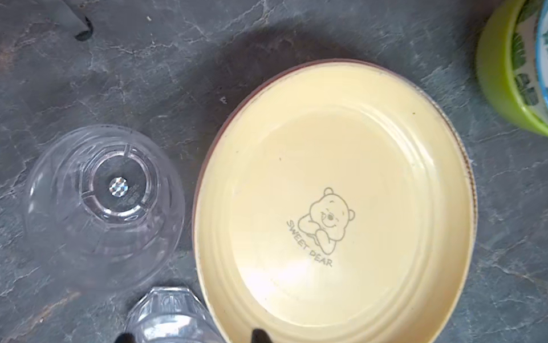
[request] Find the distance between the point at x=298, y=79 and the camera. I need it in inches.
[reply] About 9.8 inches from the camera.
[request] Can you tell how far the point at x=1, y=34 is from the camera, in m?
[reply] Maybe 0.237 metres.
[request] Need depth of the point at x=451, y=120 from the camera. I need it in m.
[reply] Roughly 0.349 metres from the viewpoint.
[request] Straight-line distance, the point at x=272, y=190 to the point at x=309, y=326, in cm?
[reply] 9.4 centimetres
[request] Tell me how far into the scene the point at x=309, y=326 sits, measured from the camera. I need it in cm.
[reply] It's roughly 29.1 centimetres from the lens.
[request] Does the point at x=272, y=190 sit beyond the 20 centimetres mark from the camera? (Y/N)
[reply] Y
